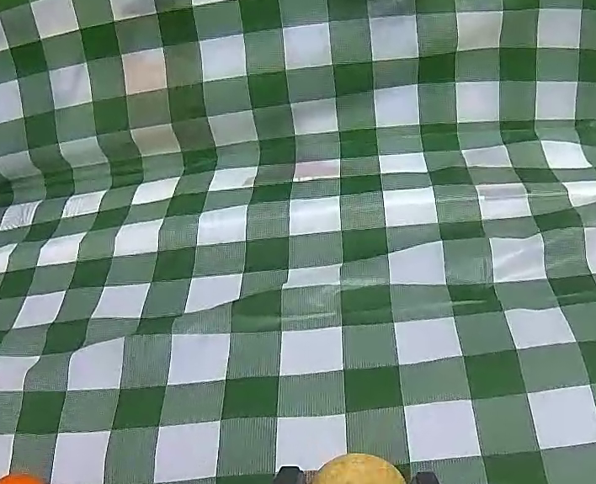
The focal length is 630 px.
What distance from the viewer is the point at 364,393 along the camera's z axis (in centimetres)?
30.3

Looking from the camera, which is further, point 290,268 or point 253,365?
point 290,268

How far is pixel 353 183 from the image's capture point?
1.434 ft

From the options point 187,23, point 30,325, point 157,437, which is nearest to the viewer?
point 157,437

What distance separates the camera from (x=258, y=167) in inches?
18.76

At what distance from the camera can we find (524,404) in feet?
0.922

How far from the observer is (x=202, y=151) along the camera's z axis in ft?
1.588

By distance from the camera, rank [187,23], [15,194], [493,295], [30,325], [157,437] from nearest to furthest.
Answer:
[157,437], [493,295], [30,325], [187,23], [15,194]

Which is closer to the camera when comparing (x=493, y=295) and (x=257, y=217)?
(x=493, y=295)

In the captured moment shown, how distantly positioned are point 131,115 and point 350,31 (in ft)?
0.575

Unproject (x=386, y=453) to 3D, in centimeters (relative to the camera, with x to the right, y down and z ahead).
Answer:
(4.0, 9.6, 27.3)

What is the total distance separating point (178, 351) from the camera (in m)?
0.342

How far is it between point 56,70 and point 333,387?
1.082 ft

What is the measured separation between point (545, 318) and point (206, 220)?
0.231m

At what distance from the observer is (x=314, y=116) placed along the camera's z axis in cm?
46.9

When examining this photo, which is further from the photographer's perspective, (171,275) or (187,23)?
(187,23)

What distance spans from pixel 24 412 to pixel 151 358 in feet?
0.266

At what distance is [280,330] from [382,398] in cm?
7.4

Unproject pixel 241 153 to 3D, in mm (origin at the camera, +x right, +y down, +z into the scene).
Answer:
(-44, -69, 485)

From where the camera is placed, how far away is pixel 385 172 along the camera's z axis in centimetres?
44.6

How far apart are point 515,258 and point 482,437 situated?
0.128 meters

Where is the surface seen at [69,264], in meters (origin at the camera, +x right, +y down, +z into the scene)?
(-0.161, 0.012, 0.423)

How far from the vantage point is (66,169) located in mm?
488
